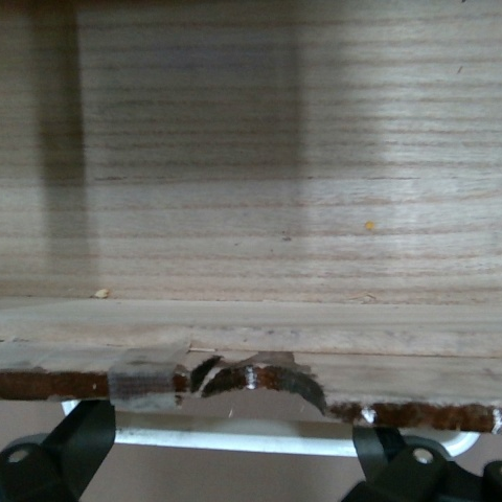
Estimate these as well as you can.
The white handle near x=268, y=440, left of the hand or right of it?
right
Along the tool's pointing axis, how far past the tip is the white handle near x=268, y=440?
43mm
